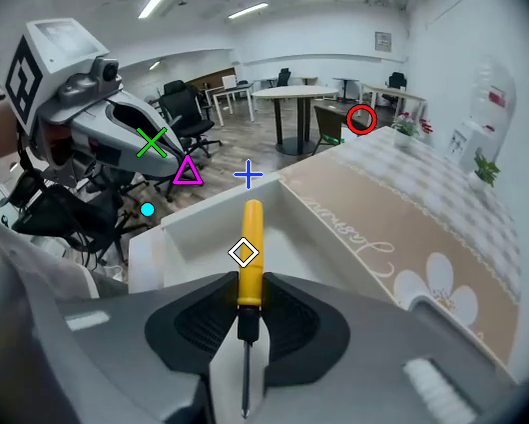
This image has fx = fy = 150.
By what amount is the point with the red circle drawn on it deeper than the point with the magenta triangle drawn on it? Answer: ~2.7 feet.
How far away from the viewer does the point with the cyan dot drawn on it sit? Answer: ~4.9 feet.
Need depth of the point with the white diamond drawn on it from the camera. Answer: ~0.4 feet.
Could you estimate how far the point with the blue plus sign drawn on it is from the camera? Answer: ~5.5 feet.
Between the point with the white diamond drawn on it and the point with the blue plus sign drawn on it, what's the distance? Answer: ~5.3 feet.
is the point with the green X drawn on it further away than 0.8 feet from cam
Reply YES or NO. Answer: NO.
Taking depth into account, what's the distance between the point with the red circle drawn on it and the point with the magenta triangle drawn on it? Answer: ~11.5 feet.
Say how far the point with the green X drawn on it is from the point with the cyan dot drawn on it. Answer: ~6.2 feet.
